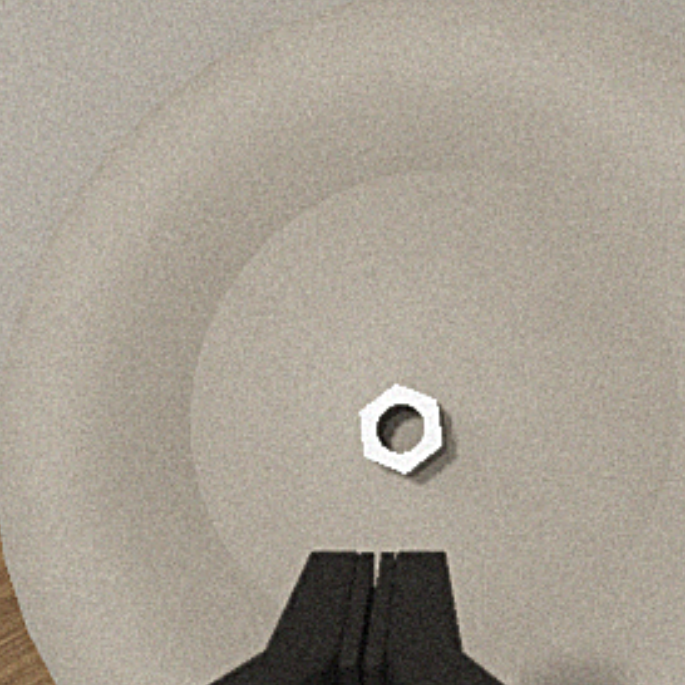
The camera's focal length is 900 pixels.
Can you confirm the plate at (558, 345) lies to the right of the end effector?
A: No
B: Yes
B
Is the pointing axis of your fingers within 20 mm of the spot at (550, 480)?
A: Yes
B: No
B
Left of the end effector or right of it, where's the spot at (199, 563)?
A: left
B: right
A
